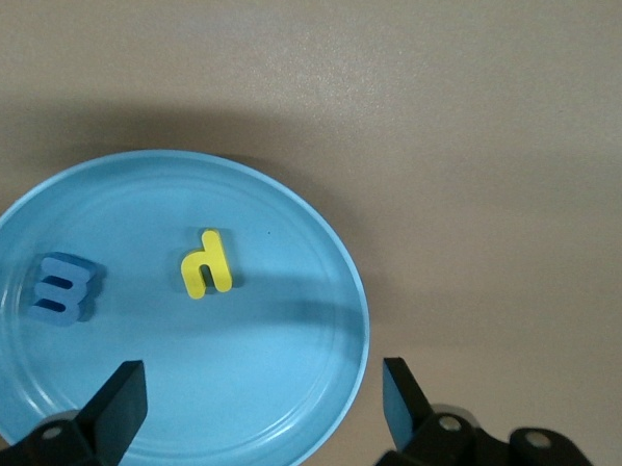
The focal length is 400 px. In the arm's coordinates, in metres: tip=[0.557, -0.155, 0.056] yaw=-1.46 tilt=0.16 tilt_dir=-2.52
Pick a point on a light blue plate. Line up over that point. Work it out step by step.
Light blue plate: at (357, 300)
Where the gripper would land: (261, 300)
Offset right in the picture ≈ 0.048 m
Offset up in the picture ≈ 0.007 m
Picture right, in the arm's axes = (cos(yaw), sin(yaw)) = (cos(-1.46), sin(-1.46)) = (0.111, -0.994)
Picture up, in the arm's axes = (-sin(yaw), cos(yaw)) = (0.994, 0.111)
Move = offset right · picture right + offset up · picture up = 0.048 · (0.111, -0.994) + 0.007 · (0.994, 0.111) = (0.012, -0.047) m
Goal = tip + move = (0.557, -0.155) + (0.012, -0.047) = (0.569, -0.202) m
Distance to move = √(0.012² + (-0.047)²) = 0.049 m
Lined up already (within 0.02 m)? 0.049 ≥ 0.02, so no
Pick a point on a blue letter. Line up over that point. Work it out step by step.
Blue letter: at (62, 289)
Where the gripper would land: (261, 300)
Offset right in the picture ≈ -0.099 m
Offset up in the picture ≈ 0.015 m
Picture right, in the arm's axes = (cos(yaw), sin(yaw)) = (cos(-1.46), sin(-1.46)) = (0.111, -0.994)
Picture up, in the arm's axes = (-sin(yaw), cos(yaw)) = (0.994, 0.111)
Move = offset right · picture right + offset up · picture up = -0.099 · (0.111, -0.994) + 0.015 · (0.994, 0.111) = (0.004, 0.100) m
Goal = tip + move = (0.557, -0.155) + (0.004, 0.100) = (0.561, -0.055) m
Distance to move = √(0.004² + 0.100²) = 0.100 m
Lined up already (within 0.02 m)? 0.100 ≥ 0.02, so no
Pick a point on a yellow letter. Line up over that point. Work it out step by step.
Yellow letter: at (206, 263)
Where the gripper would land: (261, 300)
Offset right in the picture ≈ -0.027 m
Offset up in the picture ≈ 0.025 m
Picture right, in the arm's axes = (cos(yaw), sin(yaw)) = (cos(-1.46), sin(-1.46)) = (0.111, -0.994)
Picture up, in the arm's axes = (-sin(yaw), cos(yaw)) = (0.994, 0.111)
Move = offset right · picture right + offset up · picture up = -0.027 · (0.111, -0.994) + 0.025 · (0.994, 0.111) = (0.022, 0.030) m
Goal = tip + move = (0.557, -0.155) + (0.022, 0.030) = (0.579, -0.125) m
Distance to move = √(0.022² + 0.030²) = 0.037 m
Lined up already (within 0.02 m)? 0.037 ≥ 0.02, so no
